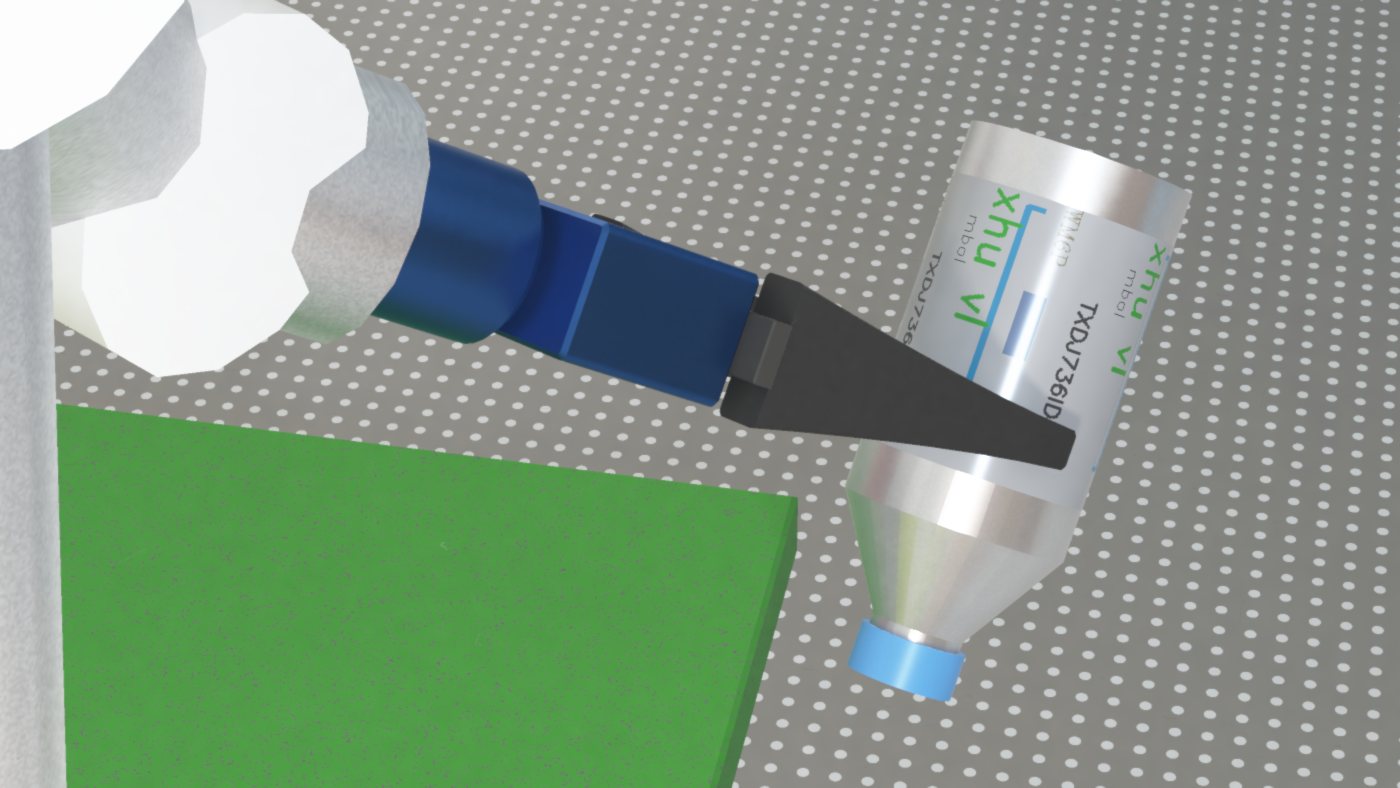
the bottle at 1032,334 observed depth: 0.83 m
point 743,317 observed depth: 0.76 m
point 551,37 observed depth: 2.95 m
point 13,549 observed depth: 0.53 m
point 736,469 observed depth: 2.44 m
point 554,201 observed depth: 2.74 m
